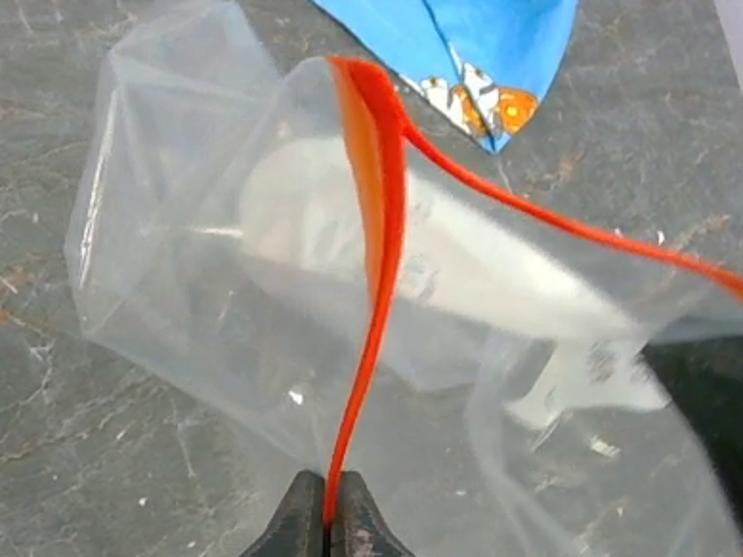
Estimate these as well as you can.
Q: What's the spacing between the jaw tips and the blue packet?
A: Distance from the claw tips to the blue packet is estimated at 15.4 inches.
